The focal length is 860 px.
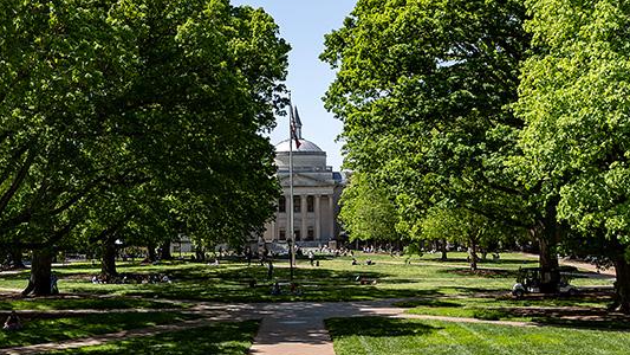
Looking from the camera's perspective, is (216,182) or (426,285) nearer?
(216,182)

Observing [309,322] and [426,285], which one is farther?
[426,285]

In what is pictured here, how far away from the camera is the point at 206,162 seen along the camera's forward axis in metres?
33.5

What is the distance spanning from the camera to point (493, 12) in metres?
33.1

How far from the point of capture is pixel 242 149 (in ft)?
122

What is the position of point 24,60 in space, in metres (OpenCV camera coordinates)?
(-9.01, -3.62, 26.29)

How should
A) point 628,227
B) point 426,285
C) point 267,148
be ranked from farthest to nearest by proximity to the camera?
point 426,285 > point 267,148 > point 628,227

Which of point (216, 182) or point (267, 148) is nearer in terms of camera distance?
point (216, 182)

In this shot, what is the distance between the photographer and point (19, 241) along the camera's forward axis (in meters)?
36.4

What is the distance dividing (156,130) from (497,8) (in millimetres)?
13750

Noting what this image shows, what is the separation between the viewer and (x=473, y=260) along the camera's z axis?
77212 mm

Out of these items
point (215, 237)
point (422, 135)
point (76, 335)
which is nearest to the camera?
point (76, 335)

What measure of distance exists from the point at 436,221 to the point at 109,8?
41.9 metres

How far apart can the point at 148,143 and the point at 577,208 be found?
50.7 ft

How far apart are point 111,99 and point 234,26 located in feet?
27.5

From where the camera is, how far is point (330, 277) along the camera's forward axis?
6523cm

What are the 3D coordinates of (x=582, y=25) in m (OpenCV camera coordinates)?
(7.05, -4.02, 22.55)

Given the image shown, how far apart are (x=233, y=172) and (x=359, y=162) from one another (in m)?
8.83

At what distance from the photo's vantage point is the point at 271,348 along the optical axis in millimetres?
27436

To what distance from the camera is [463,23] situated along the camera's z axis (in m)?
33.6

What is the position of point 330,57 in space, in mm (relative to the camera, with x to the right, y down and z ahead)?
(778, -6154, 43568)

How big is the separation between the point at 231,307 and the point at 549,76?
2177 cm

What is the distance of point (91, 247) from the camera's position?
189 ft
